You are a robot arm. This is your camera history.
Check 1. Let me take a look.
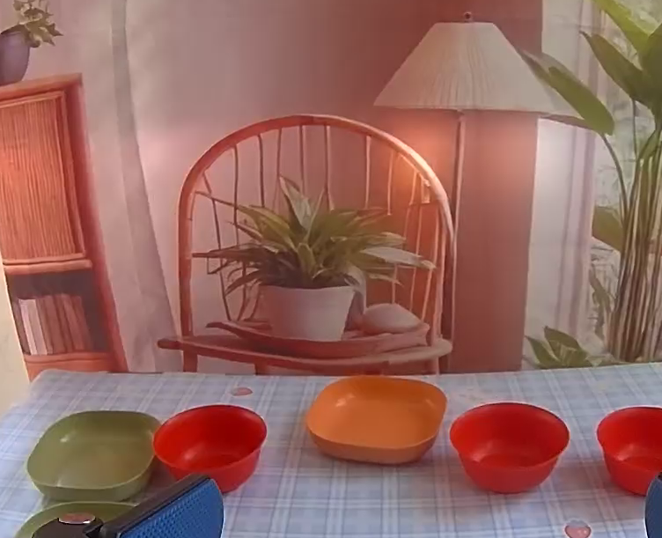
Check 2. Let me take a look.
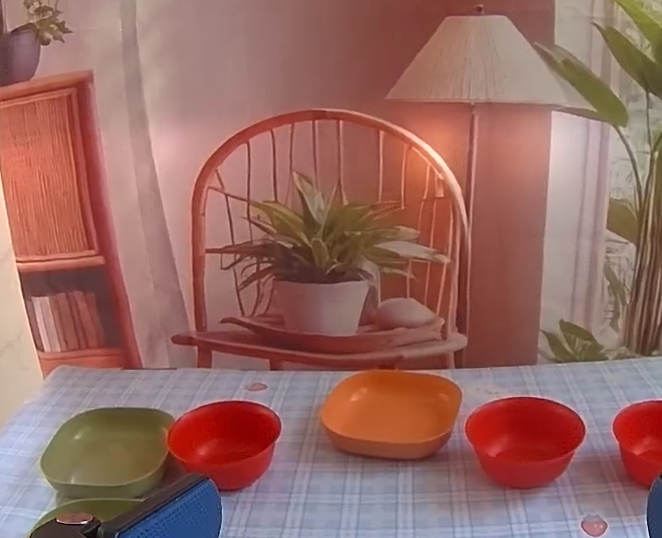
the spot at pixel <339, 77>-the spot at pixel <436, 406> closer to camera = The spot at pixel <436, 406>
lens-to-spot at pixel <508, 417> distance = 0.647 meters
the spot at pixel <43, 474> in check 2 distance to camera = 0.606 meters
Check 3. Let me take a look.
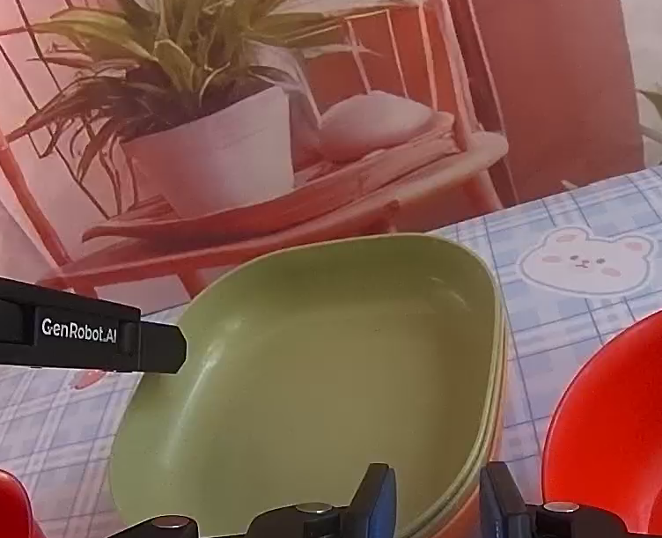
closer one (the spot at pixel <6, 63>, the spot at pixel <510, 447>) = The spot at pixel <510, 447>
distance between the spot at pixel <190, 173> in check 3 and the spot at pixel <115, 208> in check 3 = 0.087 meters
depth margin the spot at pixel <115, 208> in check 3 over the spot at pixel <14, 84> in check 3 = 0.074 meters
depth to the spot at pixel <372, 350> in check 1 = 1.008 meters
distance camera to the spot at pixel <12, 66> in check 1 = 0.908 meters
